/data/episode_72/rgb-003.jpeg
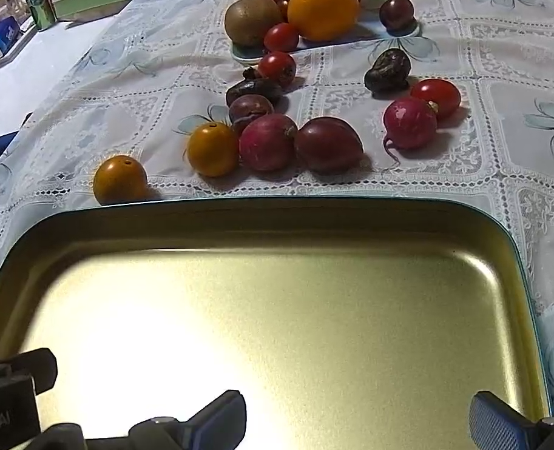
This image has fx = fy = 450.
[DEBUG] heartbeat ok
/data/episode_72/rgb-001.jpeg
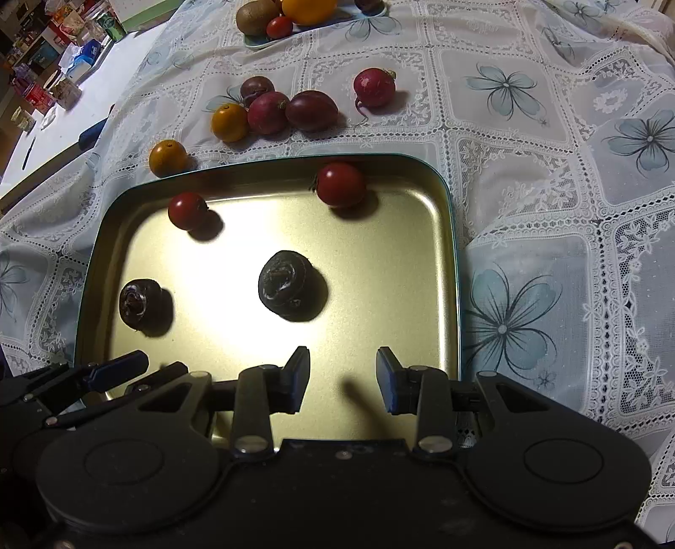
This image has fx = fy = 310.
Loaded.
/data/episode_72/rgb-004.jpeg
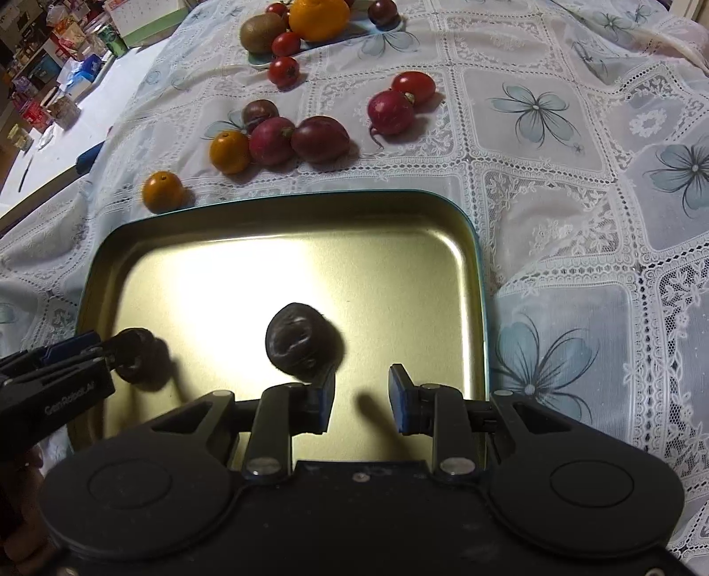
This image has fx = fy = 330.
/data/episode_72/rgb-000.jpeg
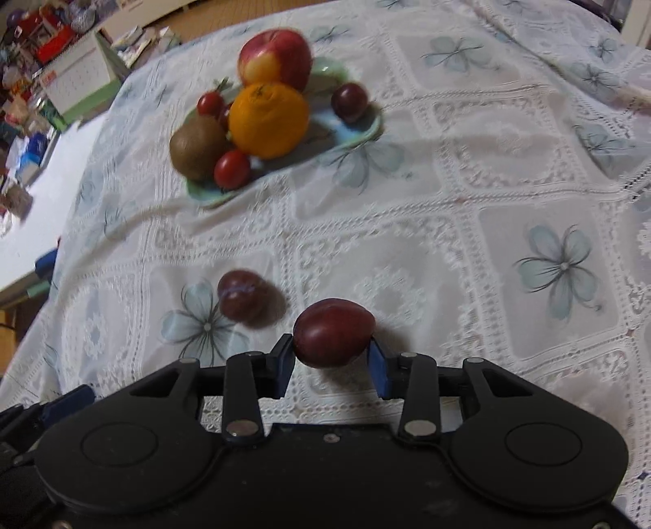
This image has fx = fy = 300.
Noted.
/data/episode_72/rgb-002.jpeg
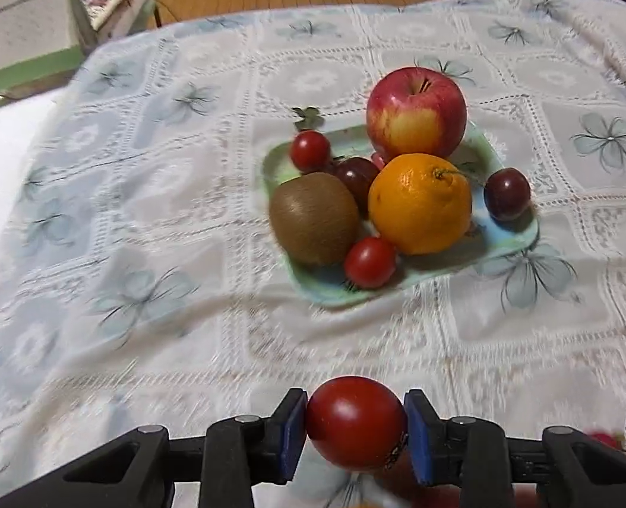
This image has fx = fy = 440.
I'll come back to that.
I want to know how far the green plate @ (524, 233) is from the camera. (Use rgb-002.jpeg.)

30.6 centimetres

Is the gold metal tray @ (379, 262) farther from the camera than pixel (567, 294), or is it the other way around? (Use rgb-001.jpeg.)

the gold metal tray @ (379, 262)

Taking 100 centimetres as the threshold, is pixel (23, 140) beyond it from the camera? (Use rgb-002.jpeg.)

no

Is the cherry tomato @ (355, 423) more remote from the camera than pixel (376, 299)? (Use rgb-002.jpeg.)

no

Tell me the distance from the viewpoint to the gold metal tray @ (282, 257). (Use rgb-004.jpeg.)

22.7 centimetres

